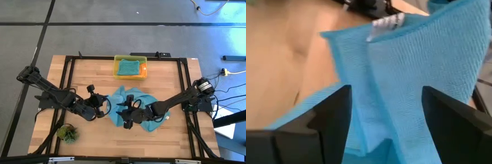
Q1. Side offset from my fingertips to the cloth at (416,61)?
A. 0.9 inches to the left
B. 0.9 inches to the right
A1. B

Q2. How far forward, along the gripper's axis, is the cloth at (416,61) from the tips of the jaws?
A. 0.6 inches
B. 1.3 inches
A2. B

